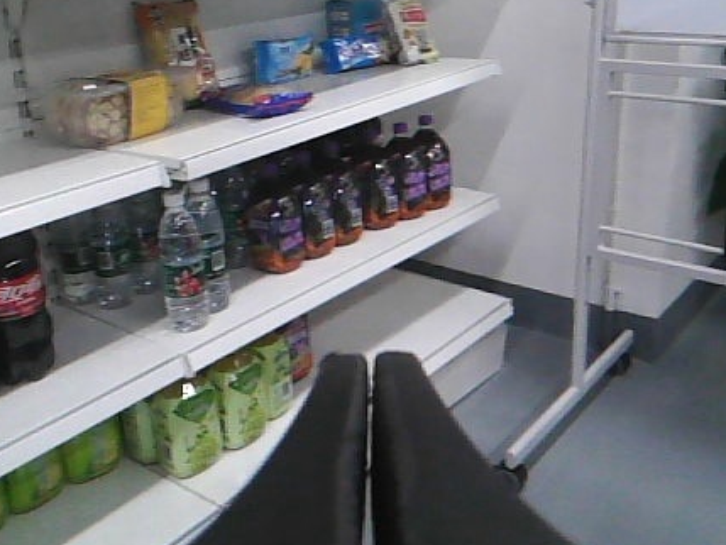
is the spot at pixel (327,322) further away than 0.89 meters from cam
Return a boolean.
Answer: true
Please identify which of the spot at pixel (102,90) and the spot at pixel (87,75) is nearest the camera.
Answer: spot at pixel (102,90)
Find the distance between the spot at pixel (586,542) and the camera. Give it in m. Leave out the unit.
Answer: 1.49
